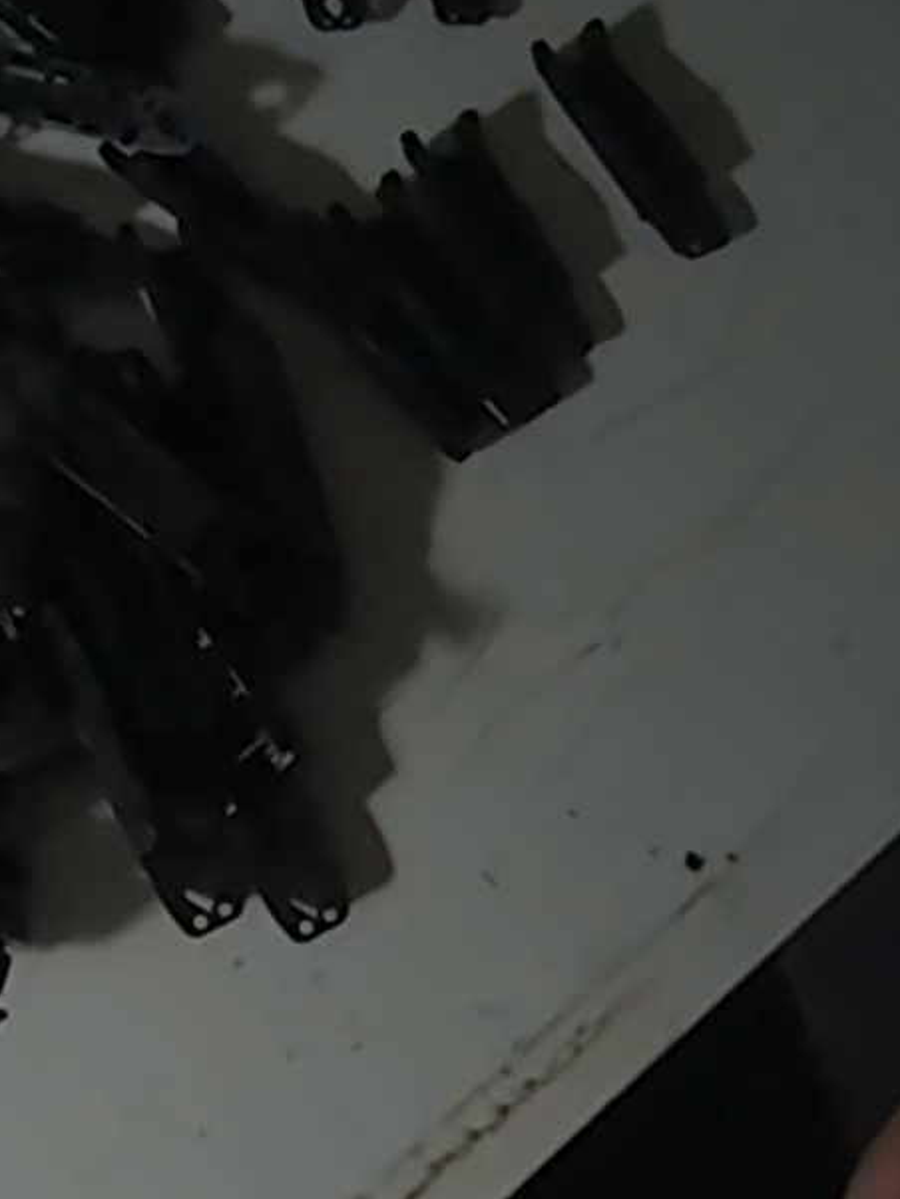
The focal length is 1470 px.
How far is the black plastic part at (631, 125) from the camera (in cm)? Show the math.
Endpoints: (568, 42), (711, 251)
True span ≈ 5.9 cm
Span in the image = √((711 − 568)² + (251 − 42)²) = 253 px
Depth = focal length × true span / span in the image = 1470 × 5.9 / 253 = 34.3 cm
